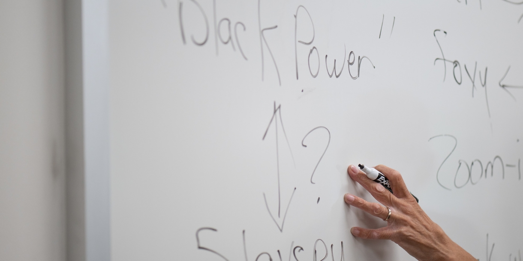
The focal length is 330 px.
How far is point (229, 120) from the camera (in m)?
0.405
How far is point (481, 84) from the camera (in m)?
0.637
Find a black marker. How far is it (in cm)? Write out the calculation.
Pixel: (378, 178)
Endpoints: (358, 164), (418, 202)
Size in the image = √((418 − 358)² + (202 − 164)²) = 71 px
Actual size ≈ 10.5 cm
Distance from the camera = focal length × actual size / size in the image = 330 × 10.5 / 71 = 48.8 cm
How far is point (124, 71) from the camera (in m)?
0.347
